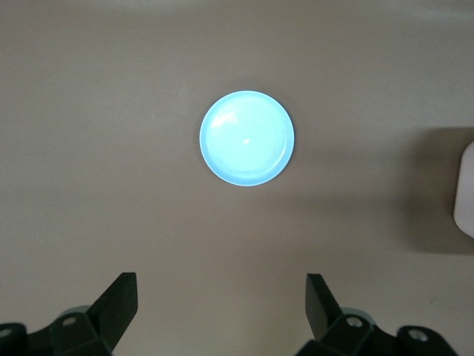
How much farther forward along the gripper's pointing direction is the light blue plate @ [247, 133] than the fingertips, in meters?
approx. 0.422 meters
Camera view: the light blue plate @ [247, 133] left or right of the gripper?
right
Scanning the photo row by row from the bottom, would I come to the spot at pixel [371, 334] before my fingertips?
yes
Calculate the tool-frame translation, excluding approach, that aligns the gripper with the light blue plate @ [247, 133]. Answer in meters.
right 0.026 meters, up 0.120 meters
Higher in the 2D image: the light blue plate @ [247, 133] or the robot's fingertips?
the light blue plate @ [247, 133]
